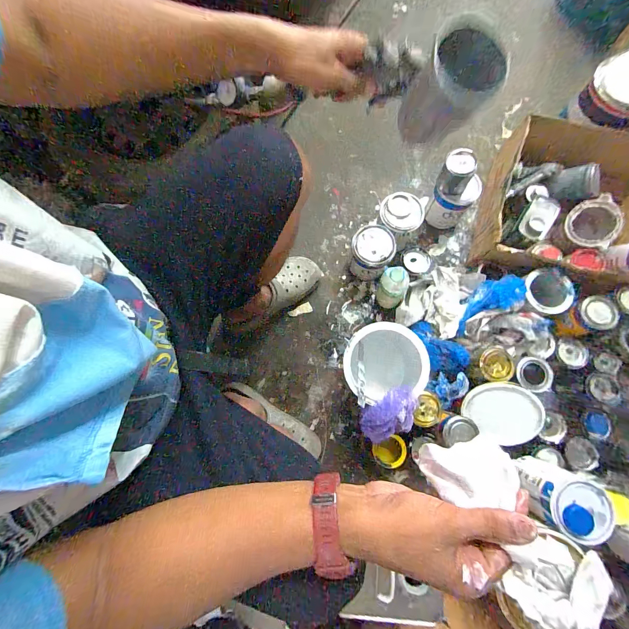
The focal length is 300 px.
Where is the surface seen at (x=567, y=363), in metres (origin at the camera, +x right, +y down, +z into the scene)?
(0.577, 0.111, 0.688)

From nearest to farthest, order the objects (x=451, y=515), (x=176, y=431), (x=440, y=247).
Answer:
(x=451, y=515) → (x=176, y=431) → (x=440, y=247)

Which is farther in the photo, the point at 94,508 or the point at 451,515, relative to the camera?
the point at 94,508

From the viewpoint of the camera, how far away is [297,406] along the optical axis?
2.566ft

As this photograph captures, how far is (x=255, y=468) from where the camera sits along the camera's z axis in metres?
0.38

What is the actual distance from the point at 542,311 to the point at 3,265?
848 mm

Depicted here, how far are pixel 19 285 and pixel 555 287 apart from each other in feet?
3.08

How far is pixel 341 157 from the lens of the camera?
0.97 m

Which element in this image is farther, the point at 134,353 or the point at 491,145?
the point at 491,145

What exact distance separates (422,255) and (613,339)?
45.5cm

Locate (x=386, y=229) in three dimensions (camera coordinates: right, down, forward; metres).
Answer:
(0.174, -0.205, 0.721)

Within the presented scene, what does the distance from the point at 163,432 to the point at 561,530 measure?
2.159ft

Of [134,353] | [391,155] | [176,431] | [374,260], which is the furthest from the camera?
[391,155]

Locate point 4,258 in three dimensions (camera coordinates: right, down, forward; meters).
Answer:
(-0.190, -0.034, 0.185)

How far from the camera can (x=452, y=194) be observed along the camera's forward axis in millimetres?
720

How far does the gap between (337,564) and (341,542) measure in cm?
2.0

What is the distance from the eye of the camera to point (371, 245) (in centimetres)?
71.1

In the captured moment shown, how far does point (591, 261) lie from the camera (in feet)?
2.25

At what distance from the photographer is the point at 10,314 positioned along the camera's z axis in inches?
7.36

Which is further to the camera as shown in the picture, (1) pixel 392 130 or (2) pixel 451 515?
(1) pixel 392 130

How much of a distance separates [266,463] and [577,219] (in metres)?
0.85

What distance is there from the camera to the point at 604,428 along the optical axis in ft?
2.15

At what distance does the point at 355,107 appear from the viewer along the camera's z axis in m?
0.94
